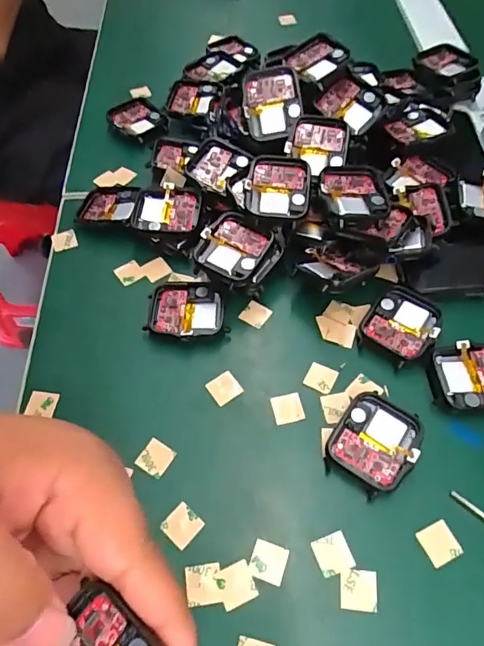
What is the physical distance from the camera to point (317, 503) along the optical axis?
0.735 ft

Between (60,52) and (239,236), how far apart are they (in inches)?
23.99

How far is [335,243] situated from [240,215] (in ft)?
0.191

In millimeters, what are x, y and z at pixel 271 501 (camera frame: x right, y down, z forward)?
(14, 84, 225)

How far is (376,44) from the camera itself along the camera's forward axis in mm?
618

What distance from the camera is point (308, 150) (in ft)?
0.985

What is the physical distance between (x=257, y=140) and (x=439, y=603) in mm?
275

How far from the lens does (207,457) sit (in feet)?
0.783

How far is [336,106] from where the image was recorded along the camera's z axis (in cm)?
31.5

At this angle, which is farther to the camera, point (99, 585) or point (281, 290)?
point (281, 290)

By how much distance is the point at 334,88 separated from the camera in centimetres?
31.3

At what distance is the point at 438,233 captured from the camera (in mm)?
278

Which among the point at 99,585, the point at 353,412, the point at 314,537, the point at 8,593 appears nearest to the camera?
the point at 8,593

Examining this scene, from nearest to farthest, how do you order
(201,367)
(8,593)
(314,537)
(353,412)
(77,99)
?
1. (8,593)
2. (314,537)
3. (353,412)
4. (201,367)
5. (77,99)

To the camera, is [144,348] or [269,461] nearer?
[269,461]

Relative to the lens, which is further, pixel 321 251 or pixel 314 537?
pixel 321 251

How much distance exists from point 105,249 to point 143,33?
0.616 meters

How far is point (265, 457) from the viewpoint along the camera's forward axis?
0.237 meters

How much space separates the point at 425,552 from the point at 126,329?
192mm

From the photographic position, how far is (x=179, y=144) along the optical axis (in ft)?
1.139

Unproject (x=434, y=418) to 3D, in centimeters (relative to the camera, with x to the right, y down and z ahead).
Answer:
(9.7, 4.8, 24.0)

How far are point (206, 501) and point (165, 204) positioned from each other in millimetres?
183

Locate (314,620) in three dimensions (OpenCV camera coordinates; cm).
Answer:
(3.0, 12.4, 19.8)
